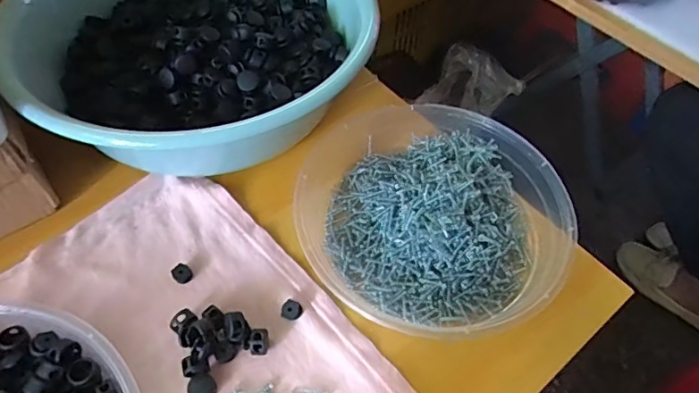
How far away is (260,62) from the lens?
413 millimetres

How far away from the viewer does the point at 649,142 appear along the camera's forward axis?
0.759 meters

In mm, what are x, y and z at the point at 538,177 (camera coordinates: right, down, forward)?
(152, -15, 406)

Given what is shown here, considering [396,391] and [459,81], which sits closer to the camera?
[396,391]

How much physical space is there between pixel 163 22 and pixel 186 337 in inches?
11.06

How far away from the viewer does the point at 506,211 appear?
40.9 centimetres

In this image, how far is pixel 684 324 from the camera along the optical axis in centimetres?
91.2

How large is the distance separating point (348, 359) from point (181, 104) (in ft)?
0.765

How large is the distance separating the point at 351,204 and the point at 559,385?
2.164 feet

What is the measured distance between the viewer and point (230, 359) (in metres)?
0.338

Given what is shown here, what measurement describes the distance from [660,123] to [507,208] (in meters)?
0.442

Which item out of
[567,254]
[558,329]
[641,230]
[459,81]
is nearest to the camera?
[567,254]

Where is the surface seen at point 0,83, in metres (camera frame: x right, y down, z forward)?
(-0.244, -0.079, 0.353)

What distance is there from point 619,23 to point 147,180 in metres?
0.594

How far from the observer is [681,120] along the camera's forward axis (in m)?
0.665

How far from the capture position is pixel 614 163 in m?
1.009

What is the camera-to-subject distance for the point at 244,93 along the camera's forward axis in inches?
15.30

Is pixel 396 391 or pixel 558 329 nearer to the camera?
pixel 396 391

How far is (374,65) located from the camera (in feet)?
3.679

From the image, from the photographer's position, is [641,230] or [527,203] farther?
[641,230]

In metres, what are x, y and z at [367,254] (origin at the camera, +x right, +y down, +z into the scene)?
(0.014, 0.044, 0.380)

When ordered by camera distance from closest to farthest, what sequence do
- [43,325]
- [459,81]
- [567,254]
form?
[43,325] → [567,254] → [459,81]

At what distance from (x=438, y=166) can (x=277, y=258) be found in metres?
0.147
